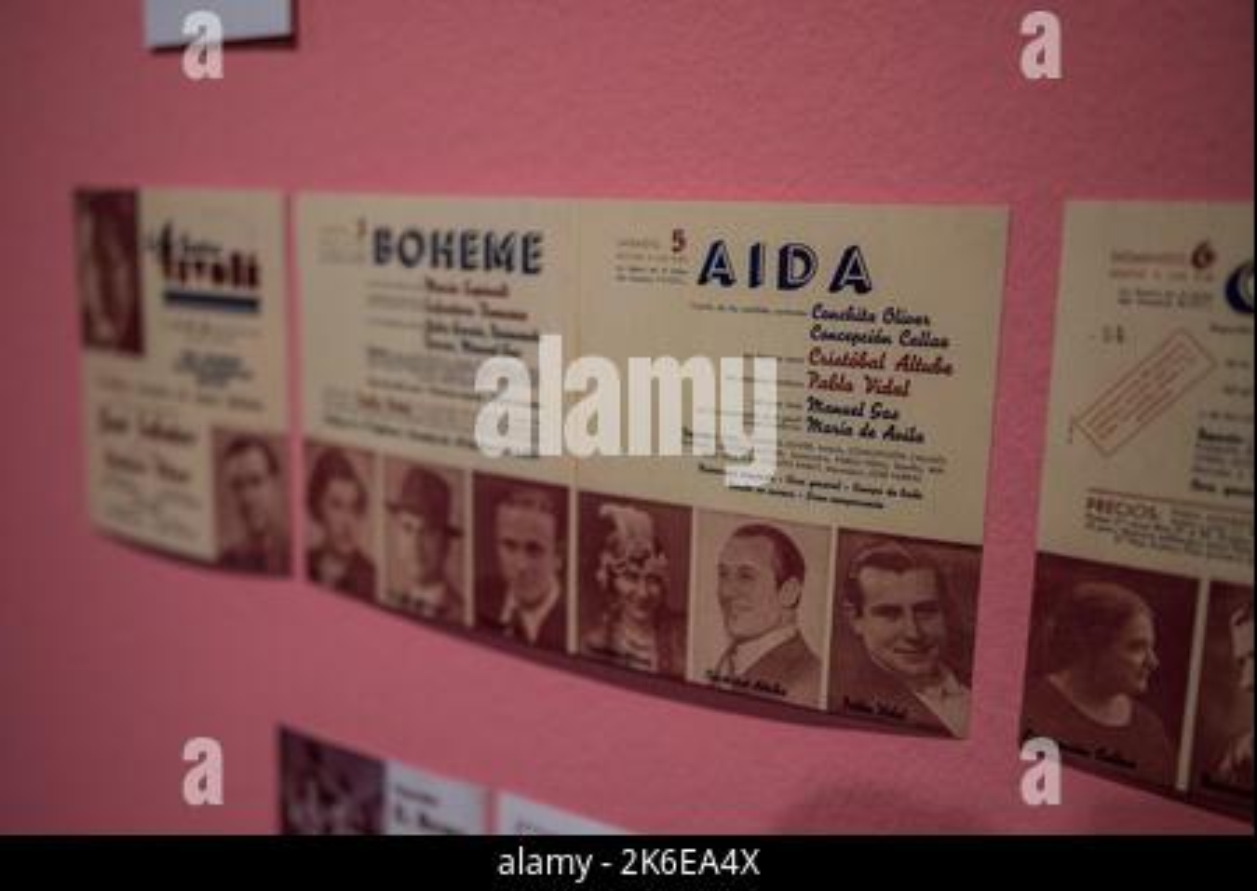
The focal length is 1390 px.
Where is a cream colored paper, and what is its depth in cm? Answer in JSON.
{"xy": [666, 509], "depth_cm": 44.0}
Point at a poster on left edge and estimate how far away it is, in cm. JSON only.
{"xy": [185, 372], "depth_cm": 52.4}
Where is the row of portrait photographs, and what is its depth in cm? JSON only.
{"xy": [657, 587], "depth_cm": 44.5}
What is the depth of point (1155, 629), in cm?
39.0
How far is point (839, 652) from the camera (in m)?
0.425
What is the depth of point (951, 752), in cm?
42.0
